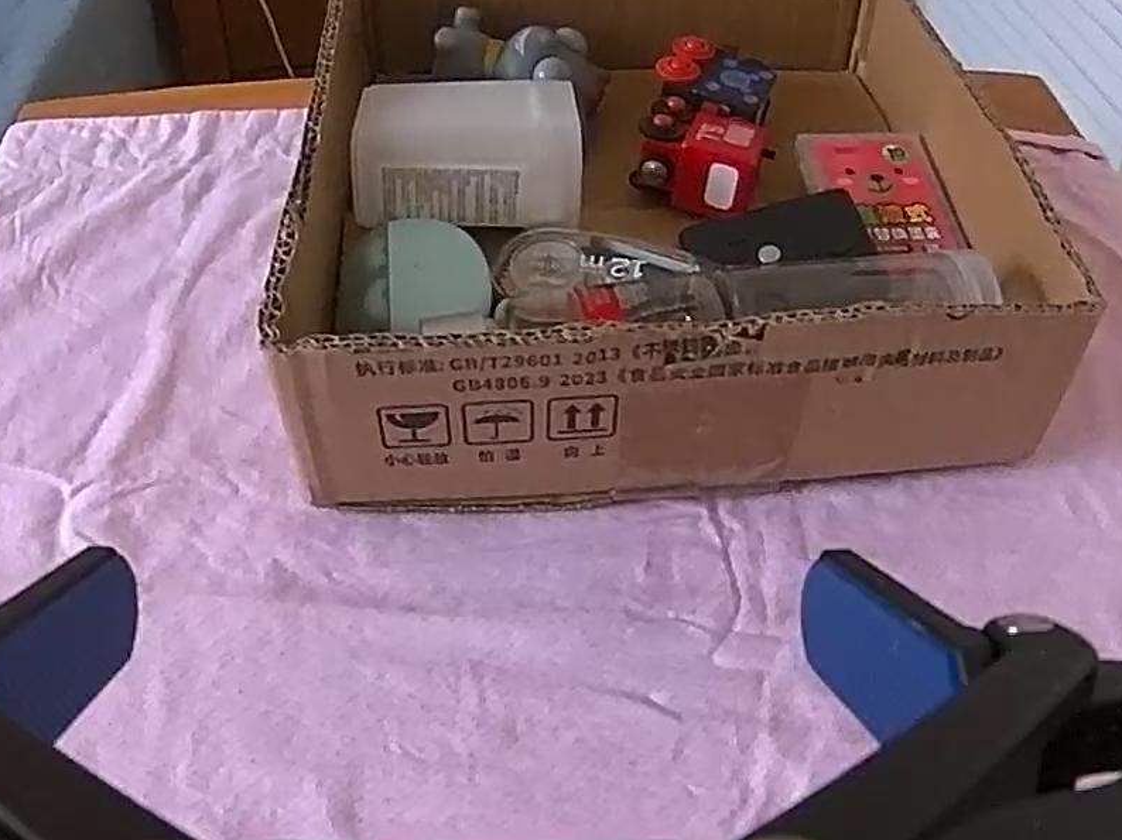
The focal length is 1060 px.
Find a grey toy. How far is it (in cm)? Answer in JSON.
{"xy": [519, 55], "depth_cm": 42.6}
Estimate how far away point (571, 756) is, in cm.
26.9
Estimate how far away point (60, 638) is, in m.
0.116
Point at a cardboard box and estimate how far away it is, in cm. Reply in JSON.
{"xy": [681, 415], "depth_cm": 29.9}
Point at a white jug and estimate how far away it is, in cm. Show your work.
Pixel: (469, 168)
Endpoints: (351, 154), (582, 154)
Apparent size = 582 − 351 = 231 px
True size ≈ 8.2 cm
Distance = focal length × true size / apparent size = 1060 × 8.2 / 231 = 37.6 cm
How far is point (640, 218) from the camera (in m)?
0.401
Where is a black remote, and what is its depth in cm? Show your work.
Pixel: (780, 232)
Endpoints: (679, 238), (865, 224)
Apparent size = √((865 − 679)² + (238 − 224)²) = 187 px
True size ≈ 7.0 cm
Distance = focal length × true size / apparent size = 1060 × 7.0 / 187 = 39.7 cm
